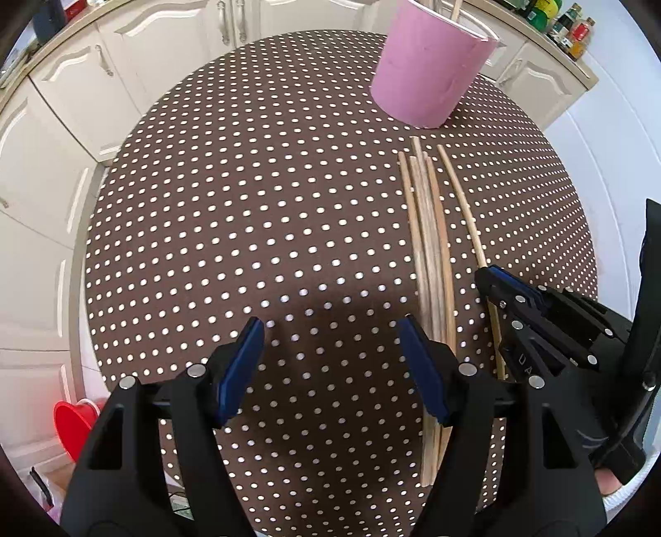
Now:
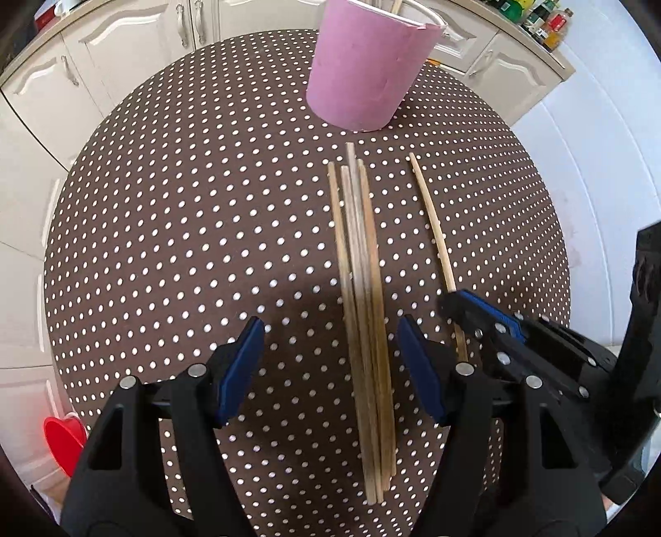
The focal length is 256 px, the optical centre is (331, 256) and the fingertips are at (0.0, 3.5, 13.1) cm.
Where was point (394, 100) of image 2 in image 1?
[453, 102]
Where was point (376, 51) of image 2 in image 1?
[445, 57]
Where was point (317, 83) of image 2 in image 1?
[385, 80]
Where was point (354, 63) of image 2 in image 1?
[424, 65]
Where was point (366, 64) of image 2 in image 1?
[435, 67]
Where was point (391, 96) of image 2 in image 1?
[452, 98]
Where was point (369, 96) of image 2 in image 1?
[434, 96]
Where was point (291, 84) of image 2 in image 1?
[355, 80]
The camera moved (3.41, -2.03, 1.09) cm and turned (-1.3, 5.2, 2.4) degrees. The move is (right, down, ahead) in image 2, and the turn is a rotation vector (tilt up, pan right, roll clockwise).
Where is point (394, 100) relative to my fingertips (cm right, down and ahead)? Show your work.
Match in image 1: (453, 102)
Lens distortion: too large to triangulate
Estimated depth: about 16.2 cm
Right of the camera: about 4.7 cm
Down from the camera: about -11.7 cm
From the fingertips = (right, down, depth) - fingertips = (4.7, -11.7, 16.2) - (0.0, 3.5, 13.1) = (4.7, -15.2, 3.1) cm
Is that point where the fingertips would close? no
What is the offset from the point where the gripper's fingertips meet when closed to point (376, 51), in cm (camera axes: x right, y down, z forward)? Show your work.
Match in image 1: (445, 57)
Lens distortion: too large to triangulate
Estimated depth: about 11.3 cm
Right of the camera: about 2.6 cm
Down from the camera: about -12.0 cm
From the fingertips = (right, down, depth) - fingertips = (2.6, -12.0, 11.3) - (0.0, 3.5, 13.1) = (2.6, -15.5, -1.8) cm
Is that point where the fingertips would close? no
